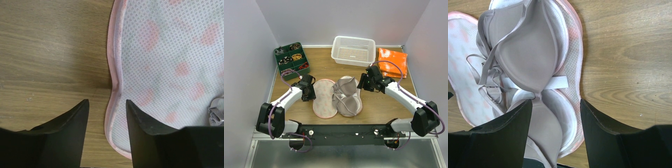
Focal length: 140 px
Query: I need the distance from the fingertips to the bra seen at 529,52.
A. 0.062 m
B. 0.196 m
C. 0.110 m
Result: C
